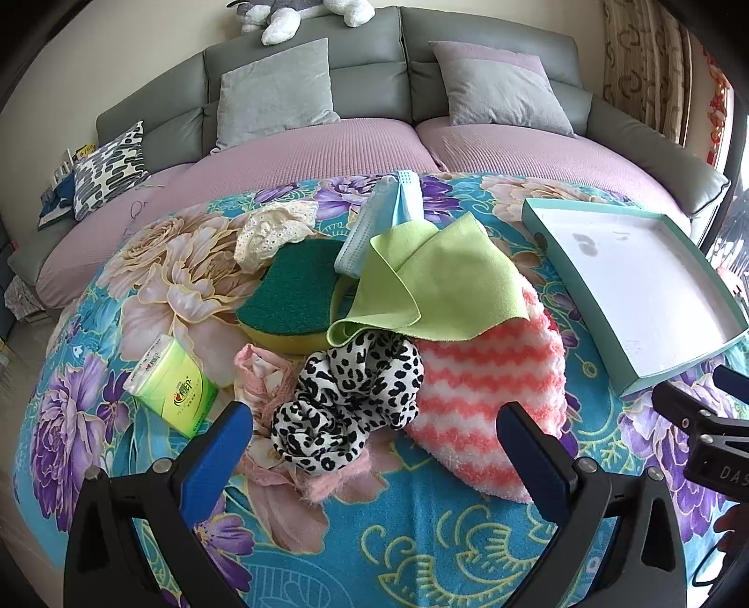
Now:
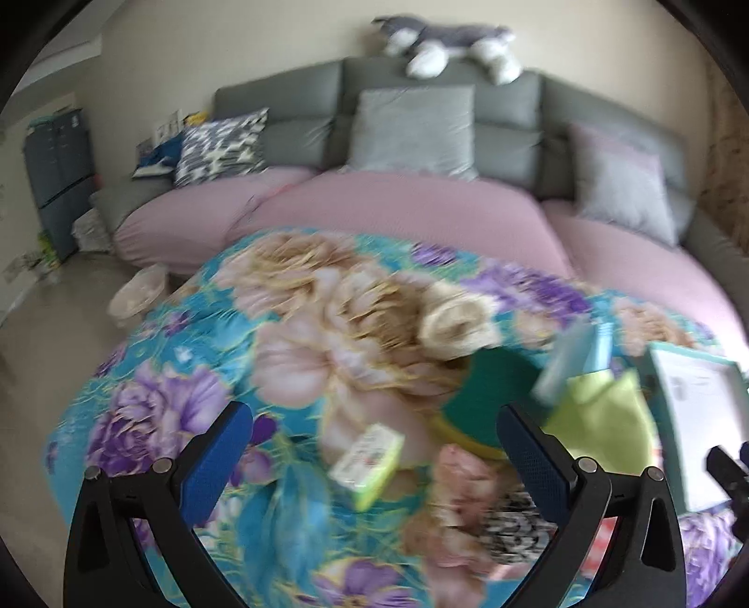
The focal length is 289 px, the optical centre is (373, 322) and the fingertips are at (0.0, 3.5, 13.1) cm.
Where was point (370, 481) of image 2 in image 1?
[147, 385]
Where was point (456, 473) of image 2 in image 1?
[252, 373]
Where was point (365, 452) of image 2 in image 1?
[146, 360]
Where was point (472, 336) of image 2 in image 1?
[271, 237]
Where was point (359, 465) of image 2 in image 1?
[140, 372]
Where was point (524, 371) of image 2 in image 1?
[330, 252]
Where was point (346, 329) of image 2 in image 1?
[185, 279]
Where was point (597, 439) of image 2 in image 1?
[426, 297]
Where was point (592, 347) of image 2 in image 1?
[398, 199]
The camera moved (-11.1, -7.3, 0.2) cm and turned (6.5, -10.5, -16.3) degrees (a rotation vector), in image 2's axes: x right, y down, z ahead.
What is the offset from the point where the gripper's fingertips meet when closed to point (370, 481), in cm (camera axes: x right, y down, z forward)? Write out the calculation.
Match in image 1: (147, 385)
Lens distortion: too large to triangulate
Estimated depth ~ 14.5 cm
Right of the camera ~ -0.2 cm
Down from the camera ~ 9.0 cm
Offset = (right, down, depth) - fingertips = (-0.2, 9.0, 14.5) - (0.0, 3.5, 13.1) = (-0.2, 5.5, 1.4) cm
Is that point where the fingertips would close? no
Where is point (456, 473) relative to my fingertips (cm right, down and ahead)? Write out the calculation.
Match in image 1: (252, 373)
Lens distortion: too large to triangulate
Estimated depth ~ 17.1 cm
Right of the camera ~ 5.7 cm
Down from the camera ~ 10.3 cm
Offset = (right, down, depth) - fingertips = (5.7, 10.3, 17.1) - (0.0, 3.5, 13.1) = (5.7, 6.8, 4.0) cm
Is that point where the fingertips would close? no
